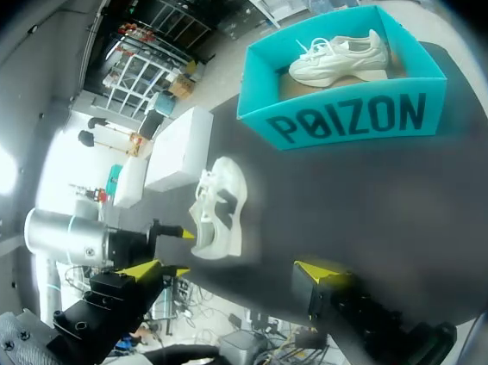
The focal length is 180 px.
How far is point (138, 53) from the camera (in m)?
2.101
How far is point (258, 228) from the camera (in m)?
0.441
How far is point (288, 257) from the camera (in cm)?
36.7
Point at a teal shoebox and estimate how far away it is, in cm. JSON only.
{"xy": [318, 114], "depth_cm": 26.6}
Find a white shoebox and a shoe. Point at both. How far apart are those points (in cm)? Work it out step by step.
White shoebox: at (180, 148), depth: about 62.4 cm
Shoe: at (221, 192), depth: about 46.7 cm
Difference in the image plane: about 22.5 cm
Depth difference = 62.4 - 46.7 = 15.7 cm
Straight-line distance = sqrt(difference in the image plane^2 + depth difference^2) = sqrt(22.5^2 + 15.7^2) = 27.4 cm
